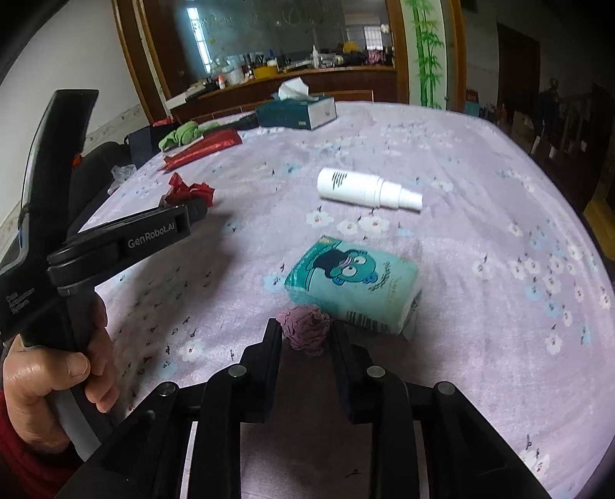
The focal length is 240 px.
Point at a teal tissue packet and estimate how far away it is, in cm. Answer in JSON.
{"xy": [368, 288], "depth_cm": 11.9}
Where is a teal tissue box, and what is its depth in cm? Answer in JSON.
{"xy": [304, 115], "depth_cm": 36.1}
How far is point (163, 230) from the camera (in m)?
0.108
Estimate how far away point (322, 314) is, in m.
0.121
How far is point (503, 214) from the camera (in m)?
0.176
